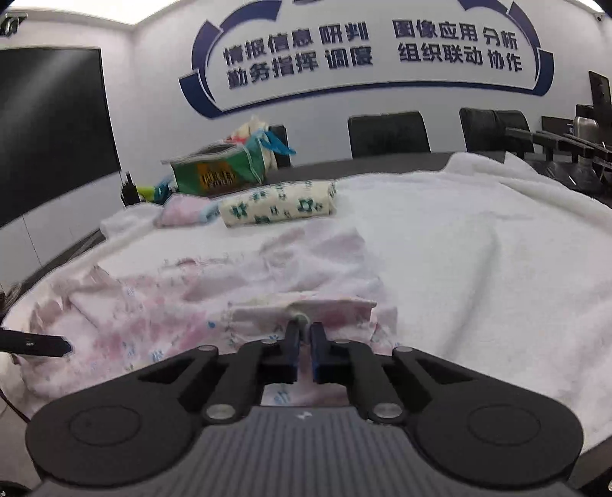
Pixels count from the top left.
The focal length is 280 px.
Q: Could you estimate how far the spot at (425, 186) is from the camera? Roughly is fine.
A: 53cm.
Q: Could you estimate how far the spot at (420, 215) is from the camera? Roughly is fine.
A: 40cm.
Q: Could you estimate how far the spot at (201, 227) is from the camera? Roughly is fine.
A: 54cm.
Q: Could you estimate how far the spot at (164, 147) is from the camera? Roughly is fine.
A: 267cm.
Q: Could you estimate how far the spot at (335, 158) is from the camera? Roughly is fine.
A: 256cm.
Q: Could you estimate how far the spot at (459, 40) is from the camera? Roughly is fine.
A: 179cm.
